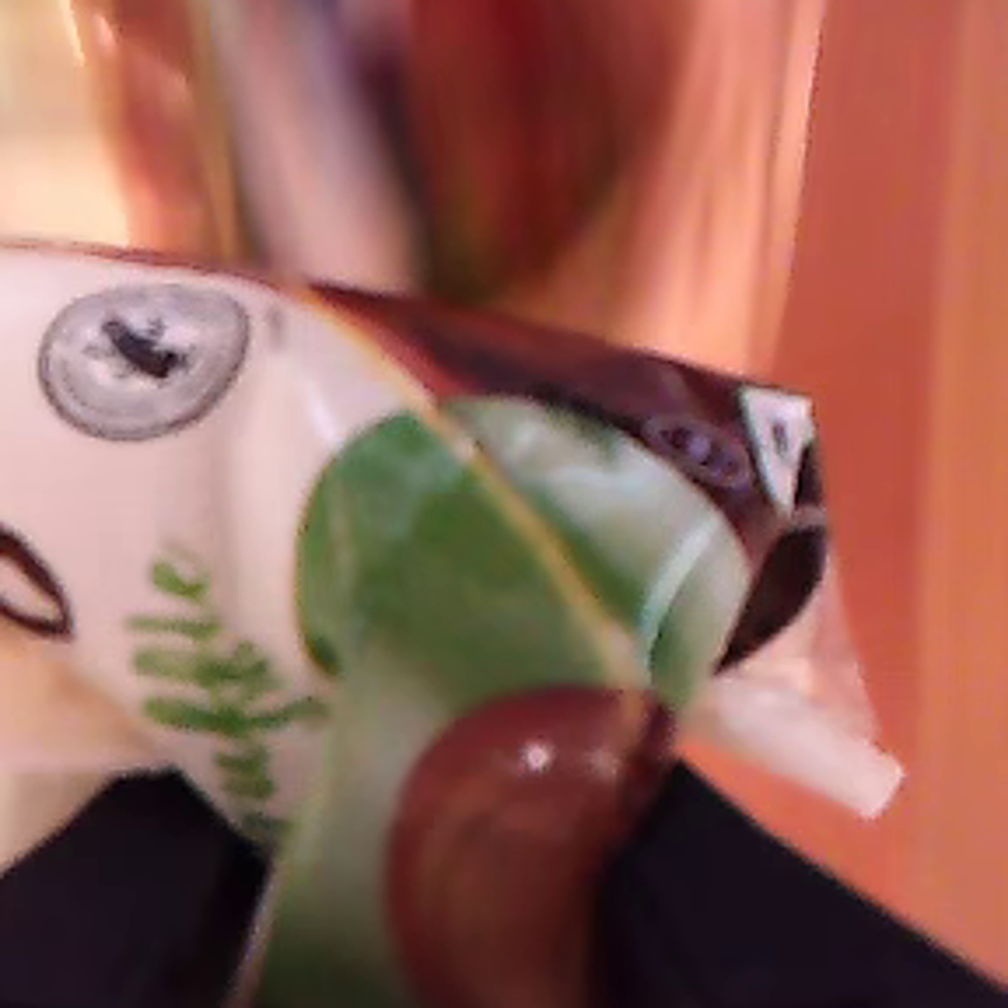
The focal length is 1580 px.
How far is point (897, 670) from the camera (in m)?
0.303
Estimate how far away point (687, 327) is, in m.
0.312
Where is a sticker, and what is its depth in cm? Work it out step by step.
Pixel: (138, 358)
Endpoints: (40, 362), (239, 362)
Apparent size = 239 − 40 = 199 px
True size ≈ 1.3 cm
Distance from the camera = focal length × true size ÷ apparent size = 1580 × 1.3 ÷ 199 = 10.3 cm
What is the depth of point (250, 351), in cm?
10.0
